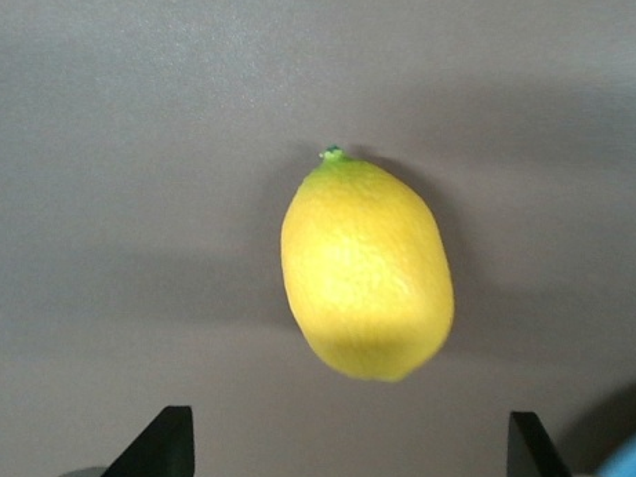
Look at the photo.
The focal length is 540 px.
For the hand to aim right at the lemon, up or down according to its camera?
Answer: up
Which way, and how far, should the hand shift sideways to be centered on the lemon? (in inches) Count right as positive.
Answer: 0.2
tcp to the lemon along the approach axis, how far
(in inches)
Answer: 0.9
